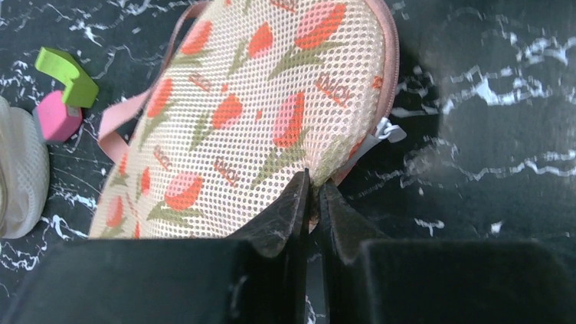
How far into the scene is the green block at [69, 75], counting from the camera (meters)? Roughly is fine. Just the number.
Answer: 0.35
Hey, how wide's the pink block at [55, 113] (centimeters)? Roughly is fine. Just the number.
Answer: 5
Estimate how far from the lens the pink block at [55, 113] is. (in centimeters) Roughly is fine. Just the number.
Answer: 33
